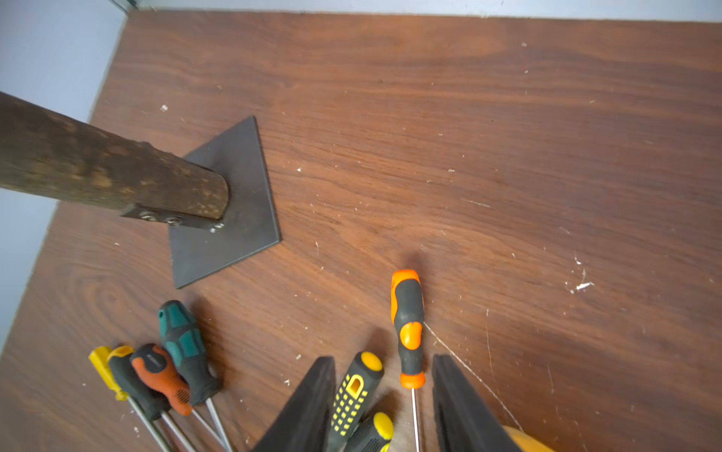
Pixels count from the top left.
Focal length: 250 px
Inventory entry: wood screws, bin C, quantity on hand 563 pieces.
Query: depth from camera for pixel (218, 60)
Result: 34.1 cm
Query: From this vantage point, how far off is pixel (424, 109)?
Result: 24.2 cm
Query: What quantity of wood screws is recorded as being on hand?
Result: The recorded quantity on hand is 563 pieces.
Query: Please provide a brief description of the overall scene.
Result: Several hand tools with colourful handles lie on a brown wooden surface, mostly towards the lower part of the view. A dark cylindrical post stands on a flat, dark plate at the upper left. Two dark gripper fingers are visible at the bottom edge.
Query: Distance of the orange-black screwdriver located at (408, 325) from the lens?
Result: 18.8 cm
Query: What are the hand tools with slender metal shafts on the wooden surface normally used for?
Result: Turning screws
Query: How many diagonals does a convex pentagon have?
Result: Five diagonals
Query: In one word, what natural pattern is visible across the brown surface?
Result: Grain
